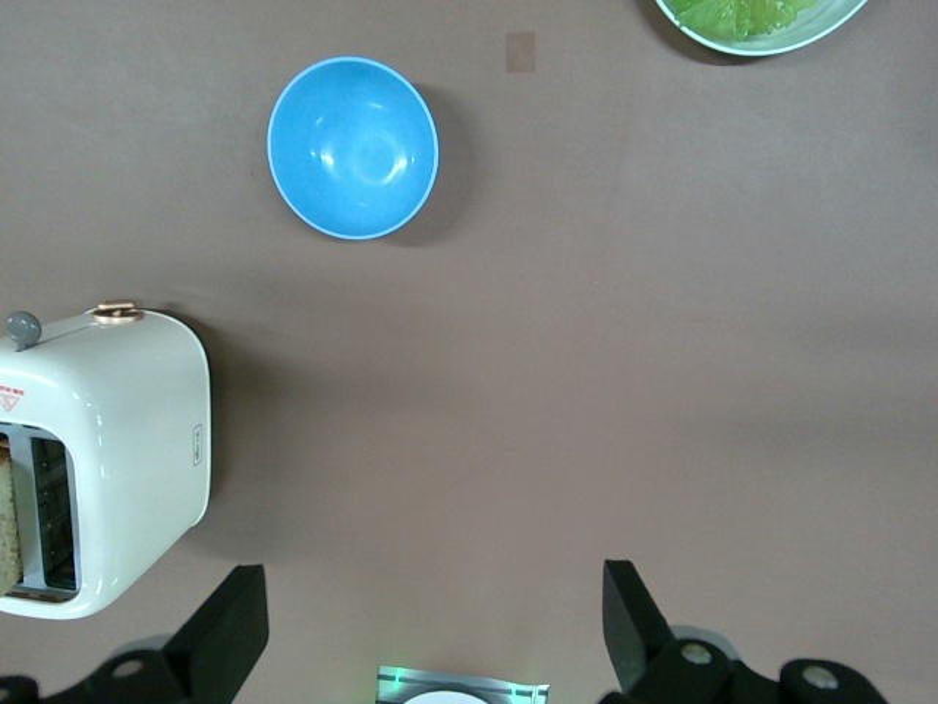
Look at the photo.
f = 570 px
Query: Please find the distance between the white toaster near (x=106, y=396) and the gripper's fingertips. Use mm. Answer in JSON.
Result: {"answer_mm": 365}
